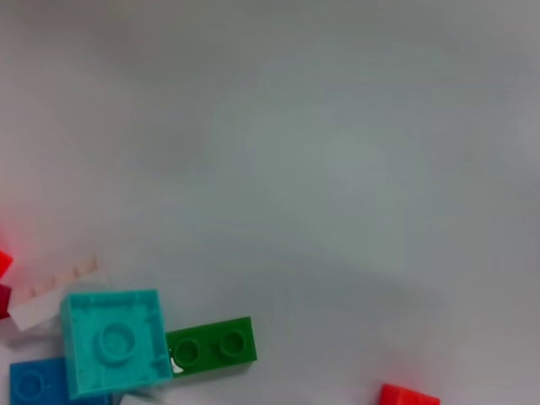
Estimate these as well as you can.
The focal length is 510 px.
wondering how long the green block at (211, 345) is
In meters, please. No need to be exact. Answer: 0.03 m
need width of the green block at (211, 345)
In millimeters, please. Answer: 16 mm
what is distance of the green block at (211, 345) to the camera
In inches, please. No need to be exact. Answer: 7 in
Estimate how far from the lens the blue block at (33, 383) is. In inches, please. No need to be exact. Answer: 7 in
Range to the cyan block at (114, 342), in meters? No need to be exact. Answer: 0.17 m
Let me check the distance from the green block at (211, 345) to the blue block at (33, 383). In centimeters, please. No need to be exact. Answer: 6 cm
